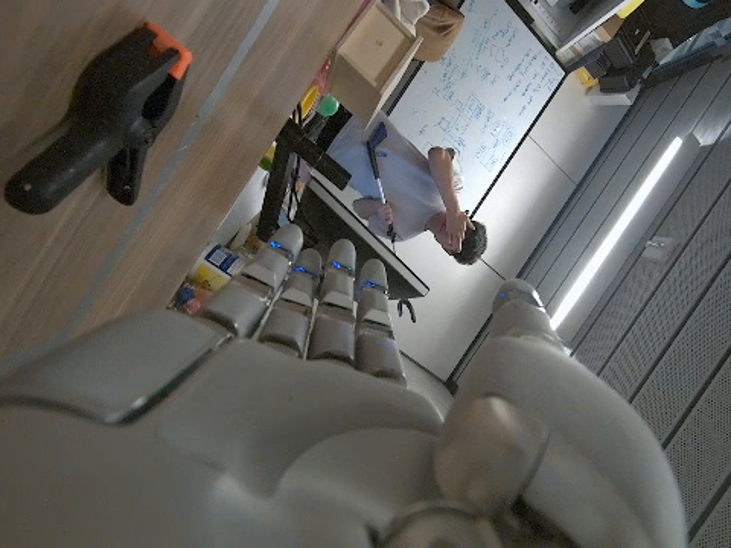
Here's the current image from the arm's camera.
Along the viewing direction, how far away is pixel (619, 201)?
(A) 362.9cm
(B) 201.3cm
B
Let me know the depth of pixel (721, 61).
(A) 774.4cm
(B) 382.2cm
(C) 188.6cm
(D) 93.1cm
C
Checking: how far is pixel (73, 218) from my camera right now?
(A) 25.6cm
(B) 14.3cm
A
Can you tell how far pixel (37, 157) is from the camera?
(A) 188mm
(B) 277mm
A
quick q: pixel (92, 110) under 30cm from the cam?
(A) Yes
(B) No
A
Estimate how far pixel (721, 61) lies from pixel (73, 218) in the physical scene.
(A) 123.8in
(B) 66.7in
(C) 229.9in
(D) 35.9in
A
